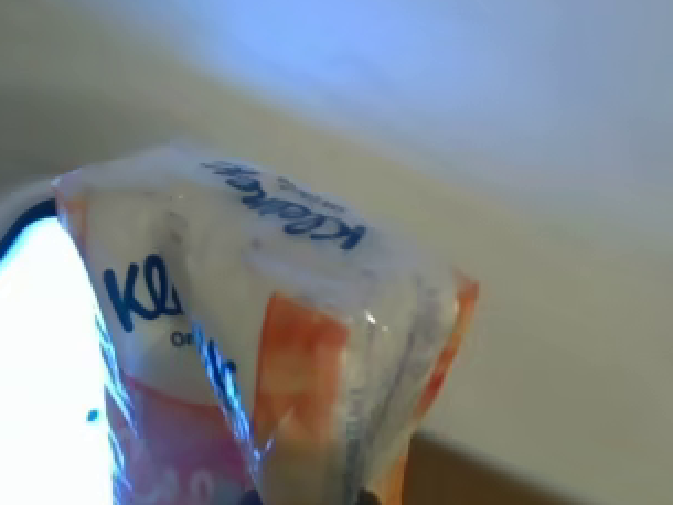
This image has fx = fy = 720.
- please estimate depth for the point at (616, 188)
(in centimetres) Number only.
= 19.3
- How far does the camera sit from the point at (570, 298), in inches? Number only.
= 8.9
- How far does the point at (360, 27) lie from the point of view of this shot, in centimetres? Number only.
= 17.9
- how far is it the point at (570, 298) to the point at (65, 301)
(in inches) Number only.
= 5.9
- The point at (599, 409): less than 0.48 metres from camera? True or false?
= True.
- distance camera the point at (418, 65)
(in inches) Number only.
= 7.2
